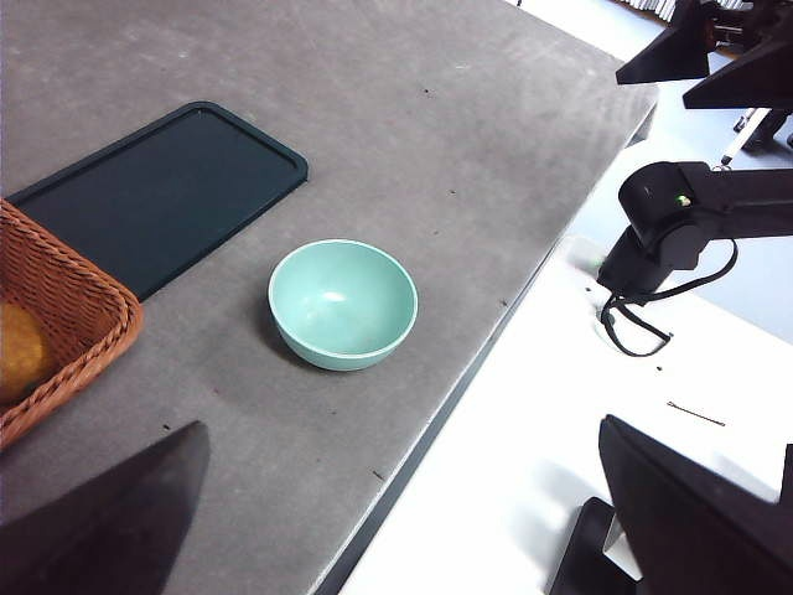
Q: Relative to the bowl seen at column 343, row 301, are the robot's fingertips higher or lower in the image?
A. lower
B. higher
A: A
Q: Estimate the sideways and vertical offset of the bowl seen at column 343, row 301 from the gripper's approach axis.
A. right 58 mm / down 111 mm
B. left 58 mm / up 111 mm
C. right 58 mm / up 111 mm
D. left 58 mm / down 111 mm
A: D
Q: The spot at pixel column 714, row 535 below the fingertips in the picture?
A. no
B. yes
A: B
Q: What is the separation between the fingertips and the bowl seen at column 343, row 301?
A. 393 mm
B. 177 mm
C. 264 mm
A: A
